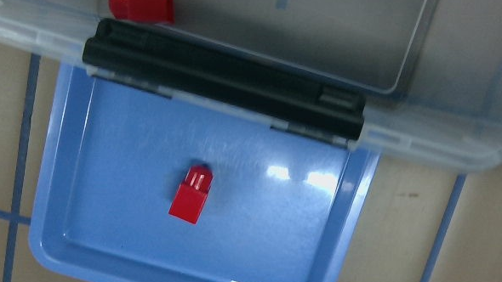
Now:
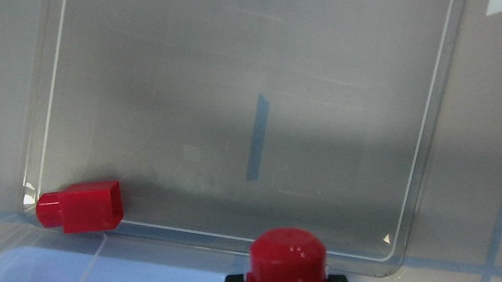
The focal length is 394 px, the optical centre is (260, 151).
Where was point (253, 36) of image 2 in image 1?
out of view
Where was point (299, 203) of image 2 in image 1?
[318, 32]
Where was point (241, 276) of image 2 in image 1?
on the gripper
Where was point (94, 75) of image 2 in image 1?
out of view
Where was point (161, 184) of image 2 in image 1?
[206, 1]
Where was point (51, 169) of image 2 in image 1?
out of view
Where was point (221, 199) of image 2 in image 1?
[254, 20]
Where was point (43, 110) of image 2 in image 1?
out of view
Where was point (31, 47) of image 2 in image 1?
out of view
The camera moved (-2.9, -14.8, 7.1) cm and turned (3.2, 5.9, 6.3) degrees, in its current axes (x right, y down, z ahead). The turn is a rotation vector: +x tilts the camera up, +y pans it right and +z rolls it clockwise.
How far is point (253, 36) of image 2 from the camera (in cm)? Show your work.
In image 1: out of view, so can't triangulate
Estimated depth ≈ 31.9 cm
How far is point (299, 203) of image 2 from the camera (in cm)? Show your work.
In image 1: (318, 32)
Lens distortion: small
With the camera's turn undone = (318, 32) rotated by (-3.2, -5.9, -6.3) degrees = (265, 53)
Disparity in y = 53 − 203 = -150 px
Pixels from centre = 53 − 151 = -98 px
Depth = (focal length × move down − pixels from centre × move ahead) / disparity = (394 × (-14.8) − (-98) × 7.1) / (-150) = (-5831.2 − (-695.8)) / (-150) = -5135.4 / (-150) = 34.2 cm
